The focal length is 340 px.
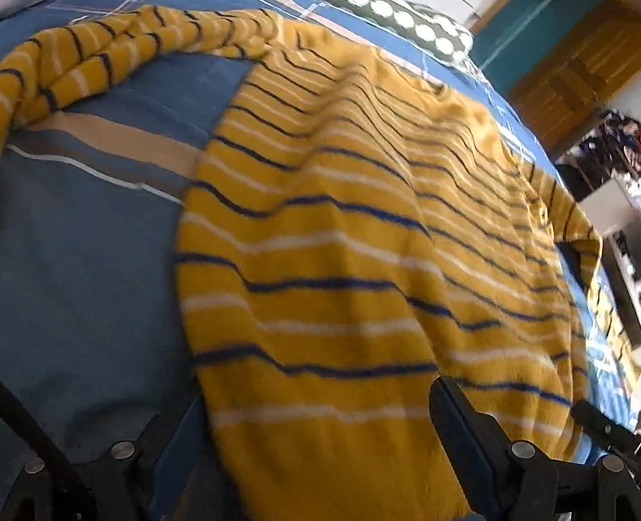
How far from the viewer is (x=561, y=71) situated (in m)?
2.372

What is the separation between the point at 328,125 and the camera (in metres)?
0.213

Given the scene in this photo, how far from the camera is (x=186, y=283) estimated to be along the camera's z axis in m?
0.123

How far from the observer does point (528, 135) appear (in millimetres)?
696

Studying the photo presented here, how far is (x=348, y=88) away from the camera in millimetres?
265

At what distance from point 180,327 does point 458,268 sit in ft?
0.543

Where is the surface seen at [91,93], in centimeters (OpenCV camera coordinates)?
(-14.1, -10.8, 15.7)

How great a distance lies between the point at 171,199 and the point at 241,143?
0.203ft

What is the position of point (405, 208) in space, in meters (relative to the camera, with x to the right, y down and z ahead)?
(0.047, -0.030, 0.185)

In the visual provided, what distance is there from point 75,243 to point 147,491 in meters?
0.099

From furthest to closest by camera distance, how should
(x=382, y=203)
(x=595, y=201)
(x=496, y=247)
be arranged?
(x=595, y=201) > (x=496, y=247) > (x=382, y=203)

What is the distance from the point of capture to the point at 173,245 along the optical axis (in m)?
0.131

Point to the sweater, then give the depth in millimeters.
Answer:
(361, 262), 155 millimeters

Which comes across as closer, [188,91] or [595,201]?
[188,91]

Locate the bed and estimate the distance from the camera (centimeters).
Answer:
(69,262), 10.5 centimeters

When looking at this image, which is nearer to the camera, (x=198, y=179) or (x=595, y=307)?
(x=198, y=179)

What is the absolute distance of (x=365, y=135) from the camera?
21.5cm

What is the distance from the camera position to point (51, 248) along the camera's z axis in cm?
10.3

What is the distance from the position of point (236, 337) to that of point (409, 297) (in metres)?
0.089
